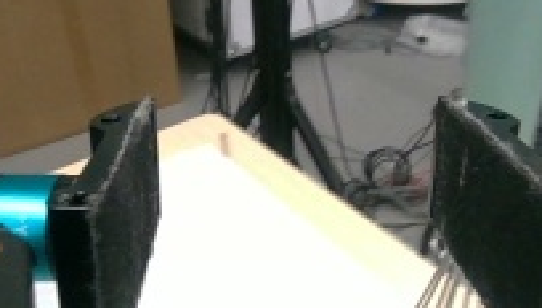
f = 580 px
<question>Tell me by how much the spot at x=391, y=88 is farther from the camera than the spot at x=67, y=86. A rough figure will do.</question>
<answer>Looks like 0.3 meters.</answer>
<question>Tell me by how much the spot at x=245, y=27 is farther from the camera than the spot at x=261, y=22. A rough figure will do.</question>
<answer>Looks like 0.7 meters.</answer>
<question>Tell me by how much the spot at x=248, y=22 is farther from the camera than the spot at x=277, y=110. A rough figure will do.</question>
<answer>Looks like 0.6 meters.</answer>
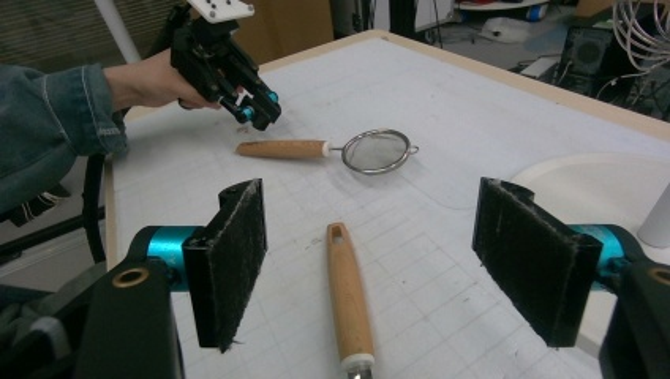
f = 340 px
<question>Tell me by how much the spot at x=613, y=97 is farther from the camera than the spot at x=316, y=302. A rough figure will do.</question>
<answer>Looks like 1.1 meters.</answer>
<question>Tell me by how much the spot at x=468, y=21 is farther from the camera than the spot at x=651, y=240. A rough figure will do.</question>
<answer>Looks like 2.4 meters.</answer>
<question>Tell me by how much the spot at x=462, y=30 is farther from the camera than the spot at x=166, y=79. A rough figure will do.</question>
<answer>Looks like 2.1 meters.</answer>
